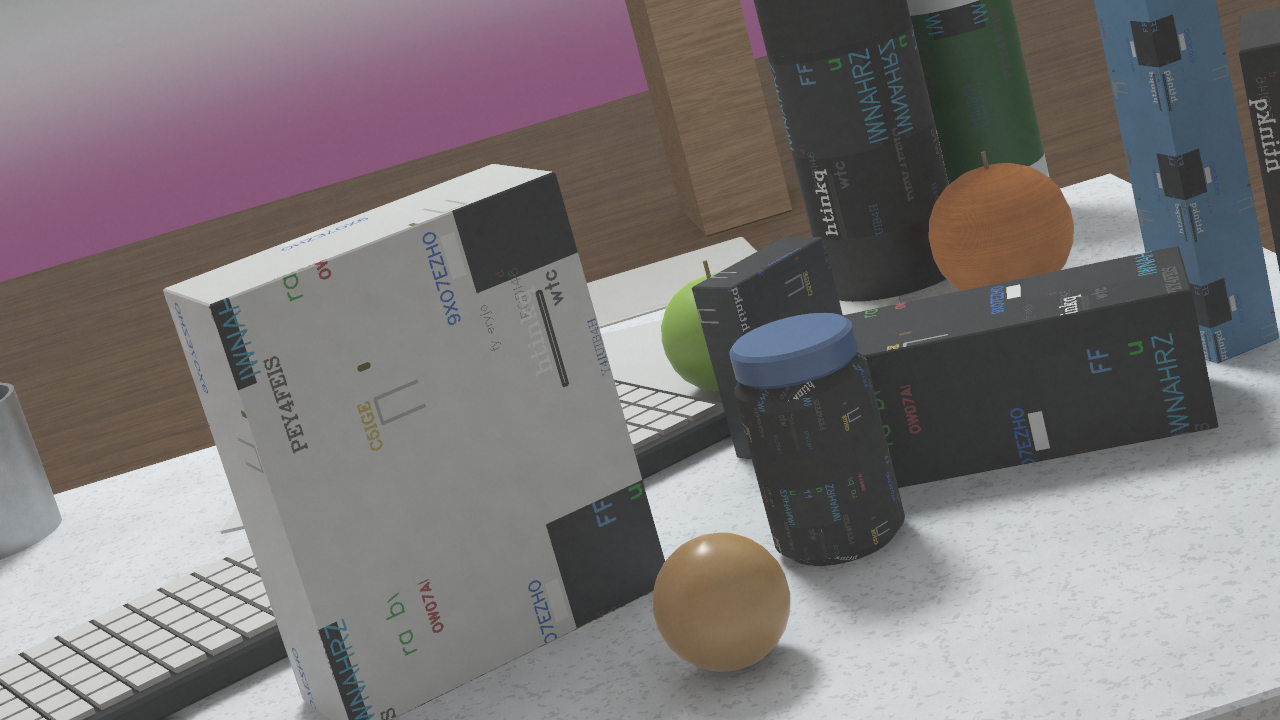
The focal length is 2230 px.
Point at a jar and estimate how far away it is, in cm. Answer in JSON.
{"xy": [816, 439], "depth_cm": 96.8}
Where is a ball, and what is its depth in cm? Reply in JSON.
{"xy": [721, 602], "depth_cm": 88.8}
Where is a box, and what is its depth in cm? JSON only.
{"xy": [1038, 367], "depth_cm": 102.7}
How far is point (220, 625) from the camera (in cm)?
106.8
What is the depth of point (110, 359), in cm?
456.7
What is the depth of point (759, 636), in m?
0.89
